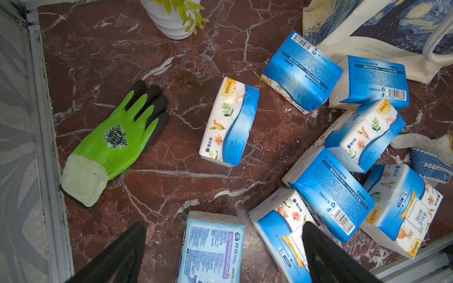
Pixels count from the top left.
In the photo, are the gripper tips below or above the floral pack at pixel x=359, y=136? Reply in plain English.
In the photo, the gripper tips are below the floral pack at pixel x=359, y=136.
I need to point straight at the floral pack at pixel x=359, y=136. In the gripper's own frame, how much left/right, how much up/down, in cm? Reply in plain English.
In the end effector's frame, pointing the fingers straight at the floral pack at pixel x=359, y=136 calls for a shift of 23.7 cm to the right and 3.2 cm down.
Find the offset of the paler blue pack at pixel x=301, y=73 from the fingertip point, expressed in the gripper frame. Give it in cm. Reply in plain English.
Should be 14.6 cm to the right, 5.8 cm up and 26.5 cm forward.
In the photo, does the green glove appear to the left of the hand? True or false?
True.
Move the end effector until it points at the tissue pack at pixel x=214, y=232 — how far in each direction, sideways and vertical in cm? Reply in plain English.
Approximately 1.7 cm to the left and 15.3 cm down.
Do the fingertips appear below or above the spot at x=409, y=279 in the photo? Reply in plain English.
The fingertips appear above the spot at x=409, y=279 in the photo.
